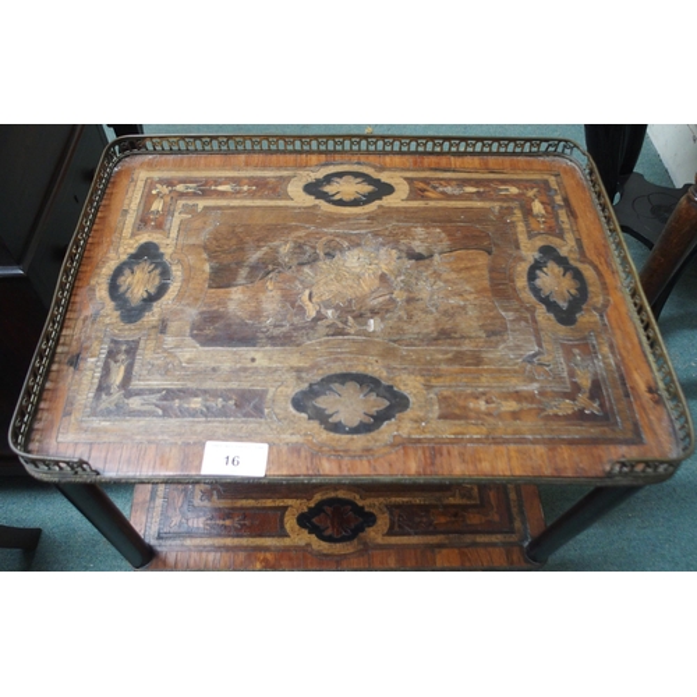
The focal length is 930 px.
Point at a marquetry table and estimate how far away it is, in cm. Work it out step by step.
Pixel: (346, 353)
Edge pixels: (39, 353), (664, 353)
Size in pixels = 664 - 39 = 625 px
Real size ≈ 58.3 cm
Depth = focal length * real size / size in pixels = 930 * 58.3 / 625 = 86.8 cm
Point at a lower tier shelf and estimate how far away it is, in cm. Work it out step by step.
Pixel: (338, 527)
Edge pixels: (131, 522), (541, 527)
Size in pixels = sqrt((541 - 131)^2 + (527 - 522)^2) = 410 px
Real size ≈ 43.8 cm
Depth = focal length * real size / size in pixels = 930 * 43.8 / 410 = 99.4 cm
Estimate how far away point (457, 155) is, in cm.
97.7
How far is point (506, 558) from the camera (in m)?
0.976
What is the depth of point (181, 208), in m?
0.934
